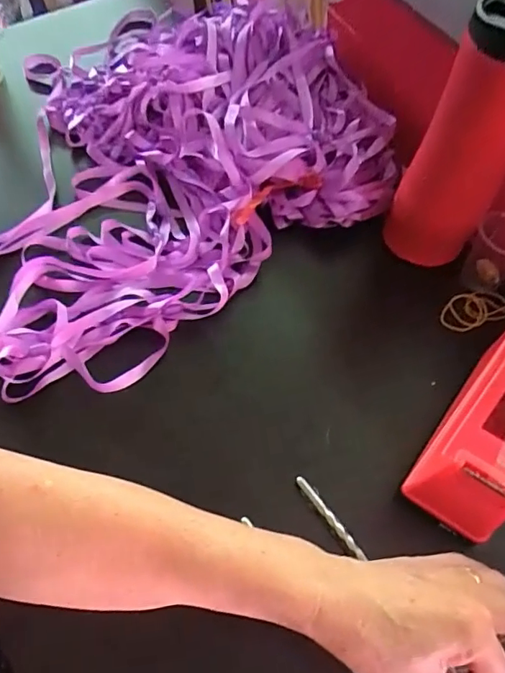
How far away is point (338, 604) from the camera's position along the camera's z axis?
259 millimetres

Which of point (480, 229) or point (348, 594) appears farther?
point (480, 229)

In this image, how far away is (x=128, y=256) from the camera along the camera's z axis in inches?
18.37

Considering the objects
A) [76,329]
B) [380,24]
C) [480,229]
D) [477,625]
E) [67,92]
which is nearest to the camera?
[477,625]

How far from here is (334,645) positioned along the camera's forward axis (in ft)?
0.846

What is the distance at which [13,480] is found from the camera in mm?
269

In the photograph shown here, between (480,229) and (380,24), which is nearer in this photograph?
(480,229)

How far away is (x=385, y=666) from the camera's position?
253 mm

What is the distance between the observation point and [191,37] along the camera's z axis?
1.951 ft

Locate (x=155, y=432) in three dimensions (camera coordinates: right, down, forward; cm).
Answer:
(-13.8, 13.7, 68.0)

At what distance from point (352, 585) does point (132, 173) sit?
1.412 feet

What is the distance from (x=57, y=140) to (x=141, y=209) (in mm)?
145

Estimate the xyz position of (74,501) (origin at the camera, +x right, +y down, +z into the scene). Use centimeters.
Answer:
(-10.2, 9.5, 27.0)

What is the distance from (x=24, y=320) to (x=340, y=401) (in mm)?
393

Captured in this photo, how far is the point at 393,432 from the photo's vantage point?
63.7 centimetres

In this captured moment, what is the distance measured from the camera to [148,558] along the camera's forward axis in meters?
0.263

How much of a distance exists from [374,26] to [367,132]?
0.234 m

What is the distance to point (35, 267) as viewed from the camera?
434 millimetres

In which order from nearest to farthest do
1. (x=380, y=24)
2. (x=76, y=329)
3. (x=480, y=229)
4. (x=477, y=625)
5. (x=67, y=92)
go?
(x=477, y=625) < (x=76, y=329) < (x=480, y=229) < (x=67, y=92) < (x=380, y=24)

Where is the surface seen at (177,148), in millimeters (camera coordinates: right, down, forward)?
(-77, -172, 512)

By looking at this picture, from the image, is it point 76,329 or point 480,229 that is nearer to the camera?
point 76,329

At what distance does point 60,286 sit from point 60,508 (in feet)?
0.753

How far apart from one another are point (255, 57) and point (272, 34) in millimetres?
36
